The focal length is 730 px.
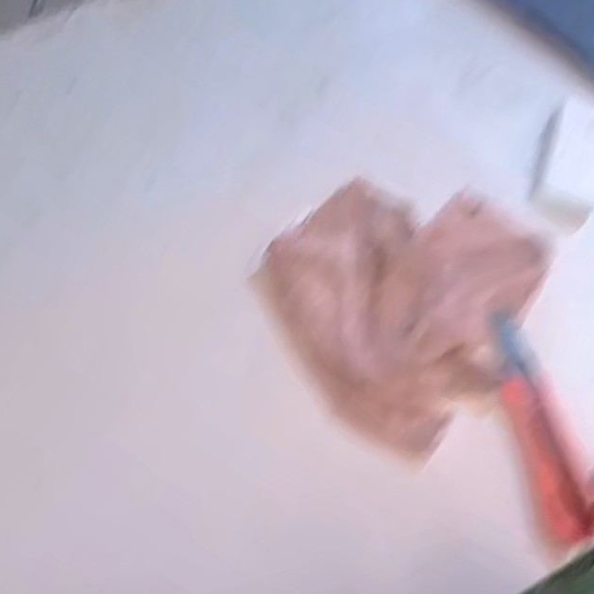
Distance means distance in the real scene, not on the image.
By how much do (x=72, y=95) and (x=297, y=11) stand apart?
294 millimetres

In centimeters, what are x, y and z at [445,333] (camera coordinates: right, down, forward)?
(12.0, 2.9, 60.0)

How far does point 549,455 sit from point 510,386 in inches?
2.42

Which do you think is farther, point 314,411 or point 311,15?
point 311,15

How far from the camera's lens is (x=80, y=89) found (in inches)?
33.26

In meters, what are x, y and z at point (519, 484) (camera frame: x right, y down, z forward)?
(0.161, 0.136, 0.538)

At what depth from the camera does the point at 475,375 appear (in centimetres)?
58.4

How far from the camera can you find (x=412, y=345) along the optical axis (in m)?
0.593

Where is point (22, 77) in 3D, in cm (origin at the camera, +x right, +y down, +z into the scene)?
(-31.9, -25.5, 84.6)

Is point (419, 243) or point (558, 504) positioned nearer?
point (558, 504)

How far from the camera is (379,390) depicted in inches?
22.81

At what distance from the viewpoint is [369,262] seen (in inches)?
25.36

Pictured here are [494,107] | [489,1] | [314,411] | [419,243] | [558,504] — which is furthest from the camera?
[489,1]

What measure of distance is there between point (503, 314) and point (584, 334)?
96 mm

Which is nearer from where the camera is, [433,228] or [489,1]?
[433,228]

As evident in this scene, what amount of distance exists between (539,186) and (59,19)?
2.064ft

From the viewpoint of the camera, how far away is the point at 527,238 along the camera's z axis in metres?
0.661

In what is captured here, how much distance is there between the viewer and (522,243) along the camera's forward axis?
25.86 inches

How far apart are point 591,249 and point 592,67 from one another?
0.819ft

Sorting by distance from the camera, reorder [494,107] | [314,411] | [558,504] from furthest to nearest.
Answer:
1. [494,107]
2. [314,411]
3. [558,504]

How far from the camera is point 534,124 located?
29.69 inches

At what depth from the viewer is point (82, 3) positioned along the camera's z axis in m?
0.949

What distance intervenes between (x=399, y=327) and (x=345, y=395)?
7.3 cm
